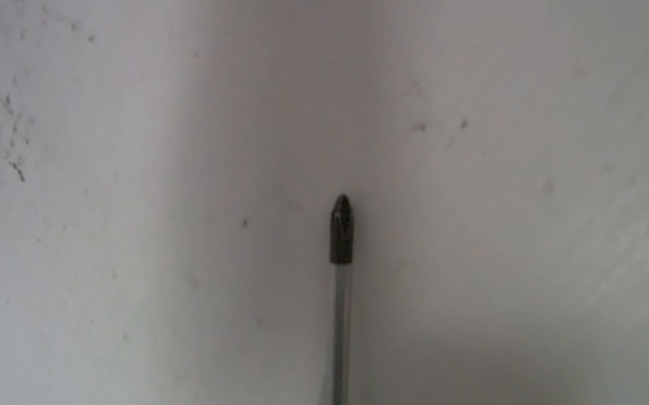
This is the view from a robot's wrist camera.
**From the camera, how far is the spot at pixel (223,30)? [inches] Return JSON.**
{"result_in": 3.6}

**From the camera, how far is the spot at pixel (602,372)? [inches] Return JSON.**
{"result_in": 2.9}

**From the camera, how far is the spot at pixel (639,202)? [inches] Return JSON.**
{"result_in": 2.7}

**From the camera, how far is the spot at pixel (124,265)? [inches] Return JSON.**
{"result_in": 4.4}

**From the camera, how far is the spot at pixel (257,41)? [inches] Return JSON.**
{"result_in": 3.5}

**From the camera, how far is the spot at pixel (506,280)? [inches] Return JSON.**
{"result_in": 3.1}

